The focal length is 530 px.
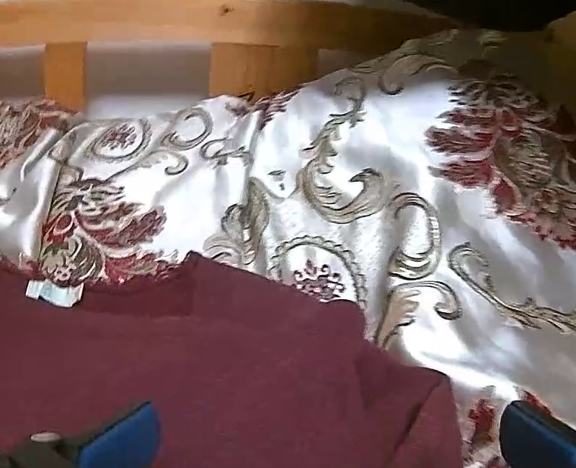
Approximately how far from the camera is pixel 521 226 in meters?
0.36

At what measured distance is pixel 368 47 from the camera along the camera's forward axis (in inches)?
23.16

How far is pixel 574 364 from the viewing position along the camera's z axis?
10.35 inches

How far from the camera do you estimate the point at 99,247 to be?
364 mm

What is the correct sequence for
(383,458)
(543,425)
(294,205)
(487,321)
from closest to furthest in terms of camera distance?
(543,425)
(383,458)
(487,321)
(294,205)

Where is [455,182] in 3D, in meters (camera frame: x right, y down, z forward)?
(0.120, -0.038, 0.373)

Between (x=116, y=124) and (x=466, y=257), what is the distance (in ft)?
1.27

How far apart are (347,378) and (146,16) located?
18.04 inches

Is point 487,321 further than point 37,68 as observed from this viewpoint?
No

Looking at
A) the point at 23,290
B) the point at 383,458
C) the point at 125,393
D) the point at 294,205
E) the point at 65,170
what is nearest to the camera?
the point at 383,458

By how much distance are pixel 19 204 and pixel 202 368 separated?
0.750 feet

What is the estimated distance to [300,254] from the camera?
37.7 centimetres

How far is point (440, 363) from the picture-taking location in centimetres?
27.3

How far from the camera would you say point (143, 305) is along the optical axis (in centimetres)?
33.2

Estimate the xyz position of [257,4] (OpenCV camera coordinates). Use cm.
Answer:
(-3.7, -25.4, 55.6)

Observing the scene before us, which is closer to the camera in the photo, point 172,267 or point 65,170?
point 172,267

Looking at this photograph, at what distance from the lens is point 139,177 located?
44.5 cm

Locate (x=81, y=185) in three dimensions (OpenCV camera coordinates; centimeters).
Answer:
(-17.6, -4.3, 43.3)

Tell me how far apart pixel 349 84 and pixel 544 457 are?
0.46 metres

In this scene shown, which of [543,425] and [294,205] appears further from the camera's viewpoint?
[294,205]

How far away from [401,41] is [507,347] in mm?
426

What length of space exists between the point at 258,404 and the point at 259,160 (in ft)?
0.79

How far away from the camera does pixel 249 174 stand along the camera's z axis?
0.43 meters
